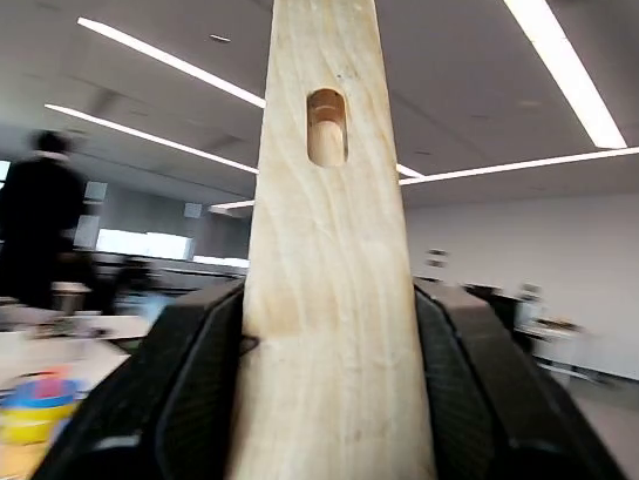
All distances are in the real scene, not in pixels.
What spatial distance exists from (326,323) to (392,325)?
0.047 feet

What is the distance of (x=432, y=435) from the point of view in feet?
0.22

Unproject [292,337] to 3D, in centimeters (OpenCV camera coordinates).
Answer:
(-0.6, 2.1, 7.5)

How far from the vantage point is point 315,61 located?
107mm

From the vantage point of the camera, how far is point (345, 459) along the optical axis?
0.07 meters

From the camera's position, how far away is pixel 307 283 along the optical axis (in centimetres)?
8.1

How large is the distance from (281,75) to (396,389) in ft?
0.29

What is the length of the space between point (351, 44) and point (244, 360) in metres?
0.10

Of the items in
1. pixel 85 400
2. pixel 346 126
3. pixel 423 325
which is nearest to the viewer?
pixel 85 400

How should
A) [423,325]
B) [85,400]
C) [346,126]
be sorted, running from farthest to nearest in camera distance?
[346,126] > [423,325] > [85,400]

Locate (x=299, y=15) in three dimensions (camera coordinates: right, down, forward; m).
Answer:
(-0.006, -0.068, 0.114)

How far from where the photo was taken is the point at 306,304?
79mm

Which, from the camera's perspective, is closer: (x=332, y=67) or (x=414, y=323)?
(x=414, y=323)

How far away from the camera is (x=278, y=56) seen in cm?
10.7

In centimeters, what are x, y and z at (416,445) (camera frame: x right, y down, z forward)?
(1.9, 4.0, 6.6)

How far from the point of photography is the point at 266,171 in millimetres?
93

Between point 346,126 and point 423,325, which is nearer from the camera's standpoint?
point 423,325

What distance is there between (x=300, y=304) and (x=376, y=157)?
44mm

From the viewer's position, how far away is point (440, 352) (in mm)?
66

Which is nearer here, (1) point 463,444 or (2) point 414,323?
(1) point 463,444

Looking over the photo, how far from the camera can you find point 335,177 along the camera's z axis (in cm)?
9.1
